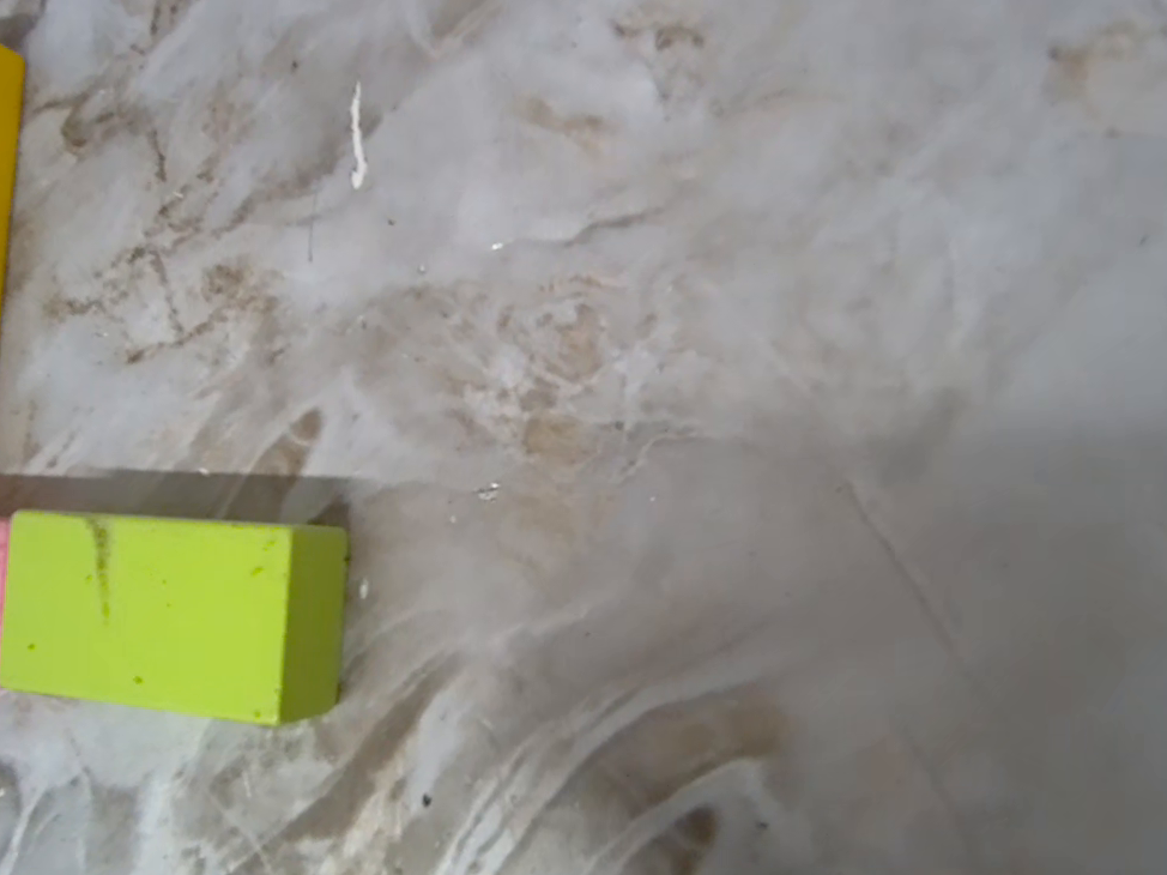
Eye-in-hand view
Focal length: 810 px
What's the real length of the green block at pixel (174,615), longest dimension in inches? Just the number.
Answer: 2.4
Tell me how far into the scene the green block at pixel (174,615) sits, measured from the camera. [inches] Just the number.
Answer: 5.2
